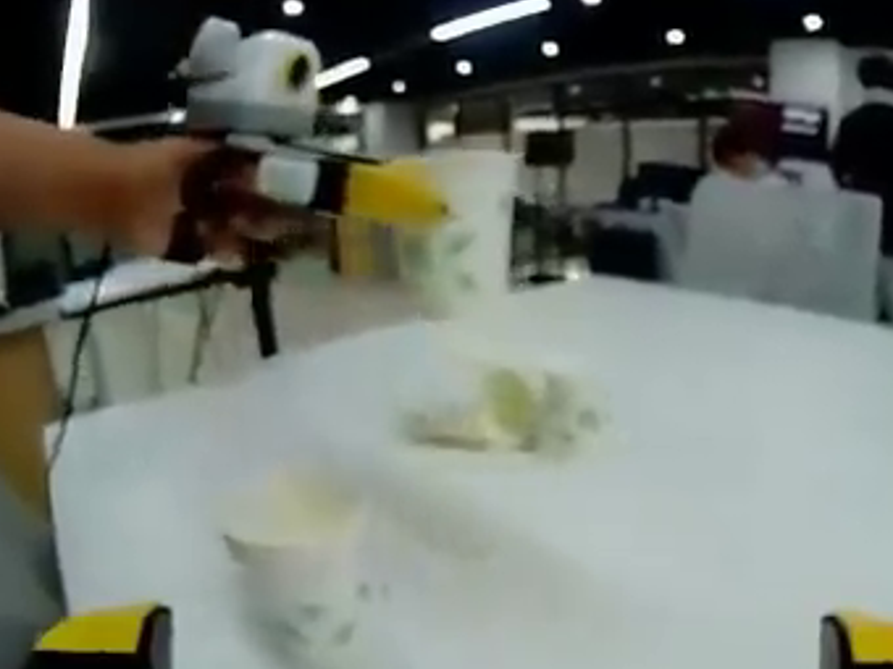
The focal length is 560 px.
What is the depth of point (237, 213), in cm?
29.8
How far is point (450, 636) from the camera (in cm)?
28.6
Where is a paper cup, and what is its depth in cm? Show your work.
Location: (453, 261)
Opposite edges: (449, 315), (464, 147)
Size in pixels = √((464 - 449)² + (315 - 147)²) = 169 px
True size ≈ 8.5 cm
Depth = focal length × true size / size in pixels = 560 × 8.5 / 169 = 28.2 cm
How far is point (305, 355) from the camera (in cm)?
79.9
